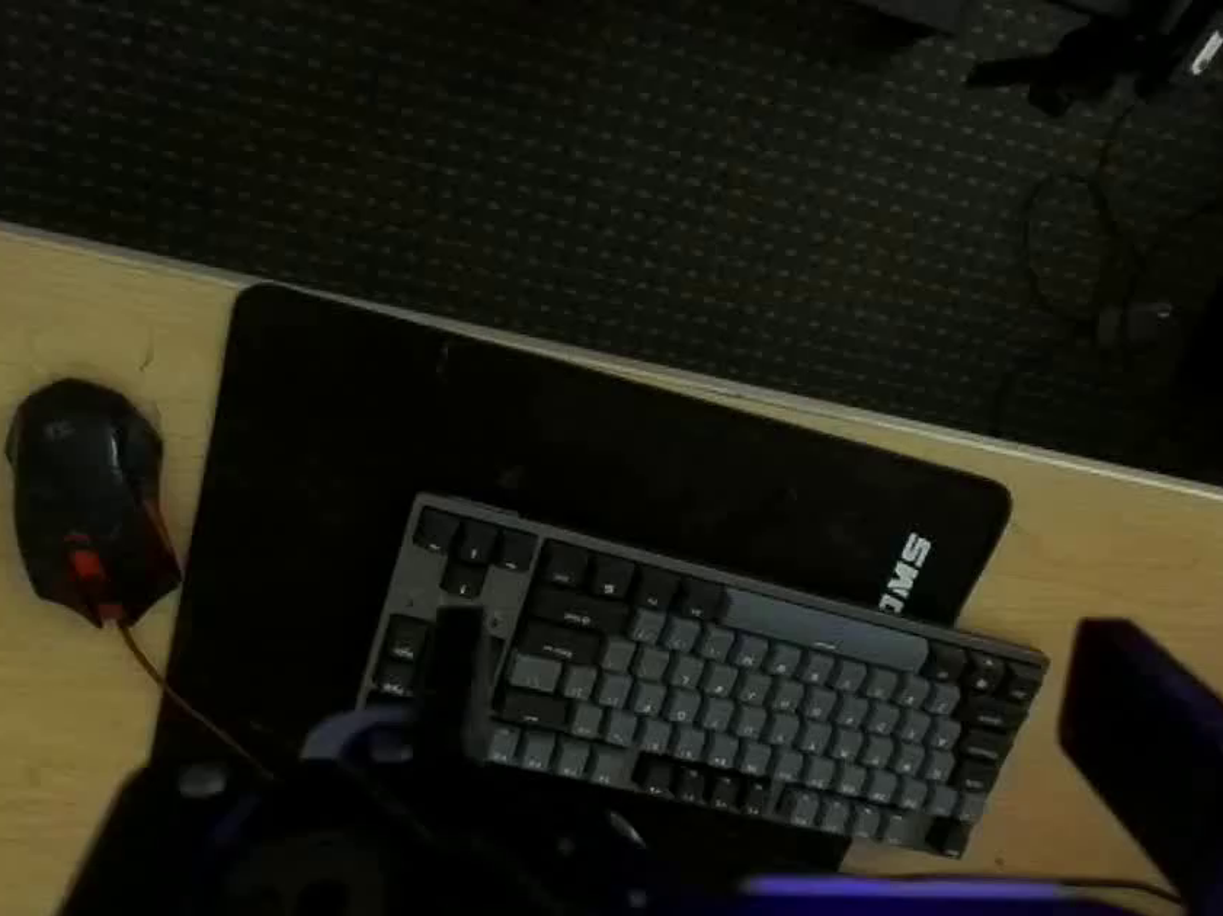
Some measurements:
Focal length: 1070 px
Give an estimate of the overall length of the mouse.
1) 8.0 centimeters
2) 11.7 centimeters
2
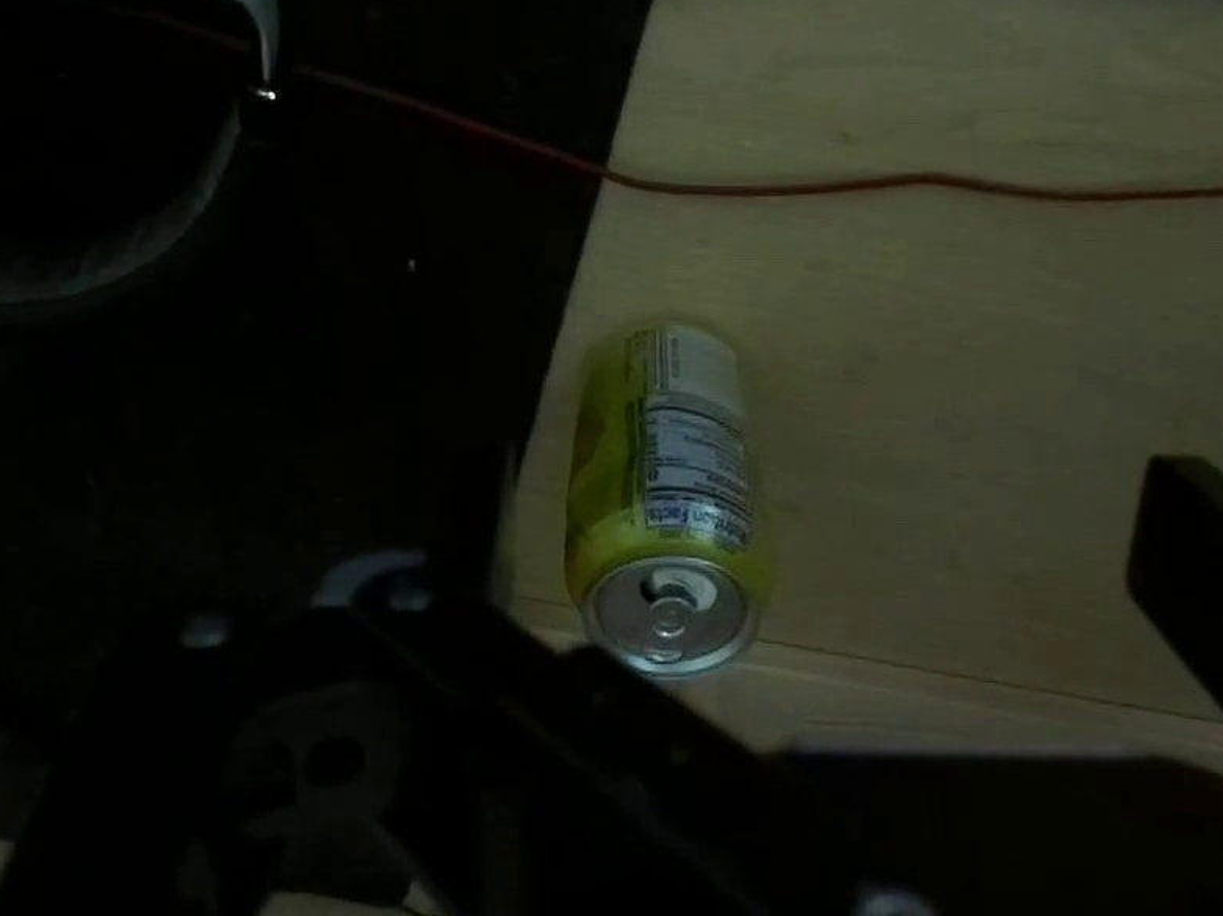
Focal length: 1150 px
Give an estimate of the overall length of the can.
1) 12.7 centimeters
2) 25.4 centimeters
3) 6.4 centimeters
1
